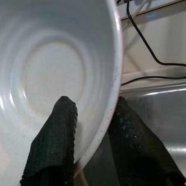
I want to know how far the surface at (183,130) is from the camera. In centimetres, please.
43.3 centimetres
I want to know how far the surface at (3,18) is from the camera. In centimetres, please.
14.9 centimetres
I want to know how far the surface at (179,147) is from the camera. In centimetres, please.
43.6 centimetres
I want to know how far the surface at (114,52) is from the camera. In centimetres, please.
7.5 centimetres
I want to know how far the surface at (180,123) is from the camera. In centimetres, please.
43.2 centimetres
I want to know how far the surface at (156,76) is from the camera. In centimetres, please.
50.3 centimetres
